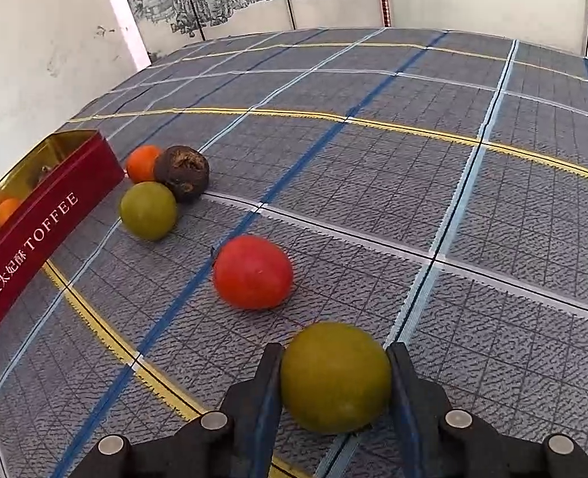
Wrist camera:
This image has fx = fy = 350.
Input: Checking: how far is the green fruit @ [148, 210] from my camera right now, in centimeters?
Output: I'd say 19 cm.
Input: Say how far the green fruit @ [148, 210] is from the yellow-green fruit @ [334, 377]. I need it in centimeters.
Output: About 15 cm.
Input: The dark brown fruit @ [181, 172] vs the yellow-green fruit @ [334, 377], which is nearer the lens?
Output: Should be the yellow-green fruit.
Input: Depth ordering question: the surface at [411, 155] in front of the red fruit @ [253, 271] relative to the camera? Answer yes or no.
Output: No.
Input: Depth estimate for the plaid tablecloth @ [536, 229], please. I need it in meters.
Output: Approximately 0.15 m.
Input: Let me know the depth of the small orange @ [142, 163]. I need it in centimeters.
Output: I'd estimate 23 cm.
